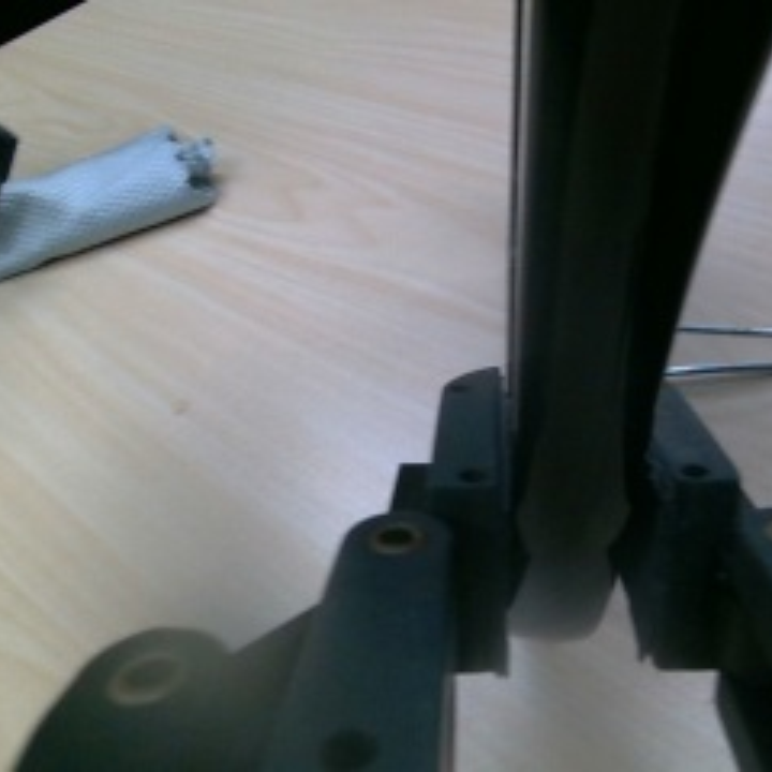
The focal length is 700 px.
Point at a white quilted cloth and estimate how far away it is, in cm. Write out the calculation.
Position in the image: (139, 184)
Edge pixels: (28, 182), (51, 259)
Size in pixels = √((51 − 28)² + (259 − 182)²) = 80 px
Real size ≈ 3.2 cm
Distance = focal length × real size / size in pixels = 700 × 3.2 / 80 = 28.0 cm
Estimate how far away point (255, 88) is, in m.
0.357
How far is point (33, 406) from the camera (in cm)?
23.2
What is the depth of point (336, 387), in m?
0.212
